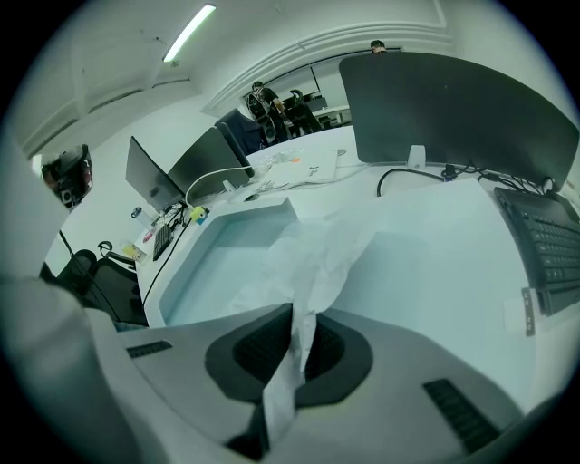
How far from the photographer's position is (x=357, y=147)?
0.282 meters

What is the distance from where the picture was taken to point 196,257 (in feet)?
0.907

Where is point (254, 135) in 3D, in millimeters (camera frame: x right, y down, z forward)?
(-341, -877, 1038)

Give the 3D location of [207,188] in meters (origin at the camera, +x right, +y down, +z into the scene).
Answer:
(-0.439, -0.235, 0.626)

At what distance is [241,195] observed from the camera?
1.632ft

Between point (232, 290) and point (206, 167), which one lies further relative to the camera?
point (206, 167)

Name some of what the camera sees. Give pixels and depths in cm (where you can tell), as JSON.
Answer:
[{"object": "tray", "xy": [217, 272], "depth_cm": 25.9}, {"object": "paper", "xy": [317, 254]}]

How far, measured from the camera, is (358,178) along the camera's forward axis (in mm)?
298

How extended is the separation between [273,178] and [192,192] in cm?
59.8

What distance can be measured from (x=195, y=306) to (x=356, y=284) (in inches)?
11.57

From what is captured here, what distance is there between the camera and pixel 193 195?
720 mm

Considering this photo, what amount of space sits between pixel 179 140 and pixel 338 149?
3.490 m

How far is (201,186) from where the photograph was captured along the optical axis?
62.4cm

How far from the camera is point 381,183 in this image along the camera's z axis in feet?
0.845

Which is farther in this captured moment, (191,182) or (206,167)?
(191,182)

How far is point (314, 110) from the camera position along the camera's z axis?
2.170 metres

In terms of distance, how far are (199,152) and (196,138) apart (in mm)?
3266

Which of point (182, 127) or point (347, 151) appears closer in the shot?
point (347, 151)
